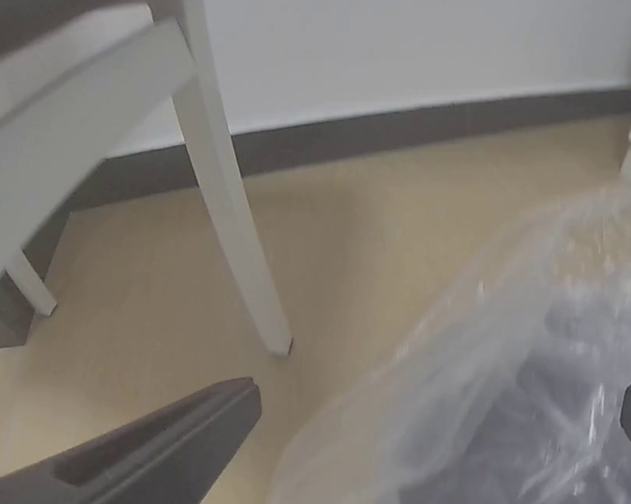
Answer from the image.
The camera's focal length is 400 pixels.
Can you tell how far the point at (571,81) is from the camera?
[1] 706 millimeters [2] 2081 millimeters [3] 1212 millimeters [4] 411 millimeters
1
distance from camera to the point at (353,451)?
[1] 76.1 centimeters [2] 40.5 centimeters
2
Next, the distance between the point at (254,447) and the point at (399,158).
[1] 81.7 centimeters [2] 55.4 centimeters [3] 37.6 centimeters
2
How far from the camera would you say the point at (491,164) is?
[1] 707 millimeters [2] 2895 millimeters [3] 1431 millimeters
1
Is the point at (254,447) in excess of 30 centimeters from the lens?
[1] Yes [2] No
1
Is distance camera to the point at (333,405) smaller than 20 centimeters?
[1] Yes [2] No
2
